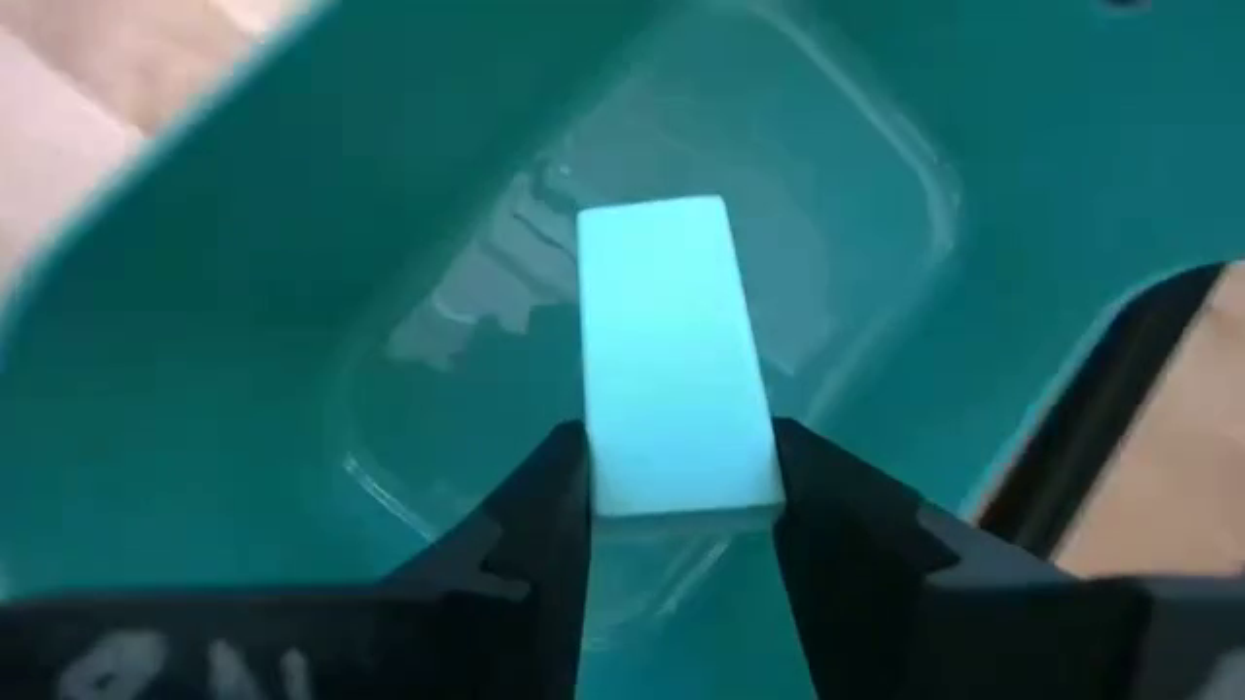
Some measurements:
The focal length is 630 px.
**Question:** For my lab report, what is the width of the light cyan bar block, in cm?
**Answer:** 2.9 centimetres

